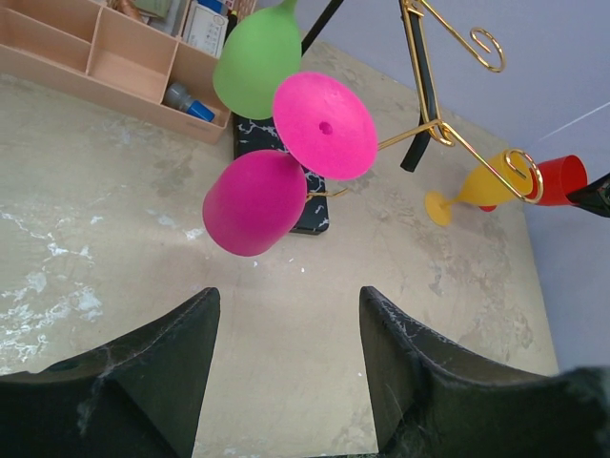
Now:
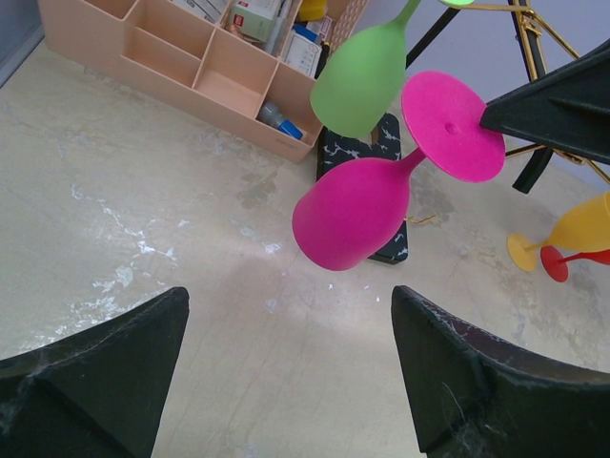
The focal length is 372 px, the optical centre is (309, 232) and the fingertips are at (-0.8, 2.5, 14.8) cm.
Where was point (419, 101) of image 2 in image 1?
[290, 106]
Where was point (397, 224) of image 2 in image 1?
[298, 211]
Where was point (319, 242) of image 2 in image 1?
[227, 234]
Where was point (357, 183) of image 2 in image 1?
[254, 178]
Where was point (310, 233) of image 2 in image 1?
[218, 226]
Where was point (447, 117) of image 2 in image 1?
[321, 117]
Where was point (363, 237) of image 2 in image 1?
[266, 227]
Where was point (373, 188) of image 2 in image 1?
[269, 182]
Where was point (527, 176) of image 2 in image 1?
[411, 157]
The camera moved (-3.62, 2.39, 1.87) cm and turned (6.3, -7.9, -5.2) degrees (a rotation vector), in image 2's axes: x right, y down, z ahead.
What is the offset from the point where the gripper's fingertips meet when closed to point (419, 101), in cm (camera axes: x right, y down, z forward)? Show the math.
In image 1: (290, 106)
Lens distortion: small
With the camera's turn undone = (290, 106) rotated by (-6.3, 7.9, 5.2) degrees = (351, 151)
Shift in x = 351 - 419 = -68 px
Pixels from centre = 351 - 309 = 42 px
Depth = (focal length * move right - pixels from centre * move ahead) / shift = (372 * (-3.62) - 42 * 1.87) / (-68) = (-1346.64 - 78.54) / (-68) = -1425.18 / (-68) = 21.0 cm
Right of the camera = (x - centre x) * depth / focal length = (419 - 309) * 21.0 / 372 = 6.2 cm
Down from the camera = (y - centre y) * depth / focal length = (101 - 232) * 21.0 / 372 = -7.4 cm
Offset = (right, down, depth) - fingertips = (6.2, -7.4, 21.0) - (-0.8, 2.5, 14.8) = (7.0, -9.9, 6.2) cm
Between the fingers? no
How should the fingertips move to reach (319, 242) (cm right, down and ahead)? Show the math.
In image 1: (227, 234)
Lens distortion: small
With the camera's turn undone = (227, 234) rotated by (-6.3, 7.9, 5.2) degrees = (278, 270)
Shift in x = 278 - 319 = -41 px
Pixels from centre = 278 - 309 = -31 px
Depth = (focal length * move right - pixels from centre * move ahead) / shift = (372 * (-3.62) - (-31) * 1.87) / (-41) = (-1346.64 - (-57.97)) / (-41) = -1288.67 / (-41) = 31.4 cm
Right of the camera = (x - centre x) * depth / focal length = (319 - 309) * 31.4 / 372 = 0.8 cm
Down from the camera = (y - centre y) * depth / focal length = (242 - 232) * 31.4 / 372 = 0.8 cm
Offset = (right, down, depth) - fingertips = (0.8, 0.8, 31.4) - (-0.8, 2.5, 14.8) = (1.6, -1.7, 16.6) cm
Between the fingers? no
